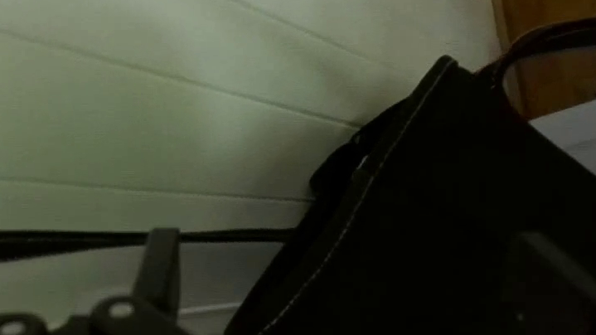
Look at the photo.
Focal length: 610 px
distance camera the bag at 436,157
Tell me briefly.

35.5 cm, roughly.

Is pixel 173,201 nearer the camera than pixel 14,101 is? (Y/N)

N

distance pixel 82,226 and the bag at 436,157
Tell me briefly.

Roughly 20.8 cm in a straight line.

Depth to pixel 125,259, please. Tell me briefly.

About 36.7 cm from the camera.

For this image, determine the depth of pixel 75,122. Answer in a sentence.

It's roughly 35.8 cm from the lens.

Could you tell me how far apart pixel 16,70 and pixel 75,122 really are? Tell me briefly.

Looks like 4.6 cm.

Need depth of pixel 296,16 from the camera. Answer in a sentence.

Its depth is about 59.9 cm.

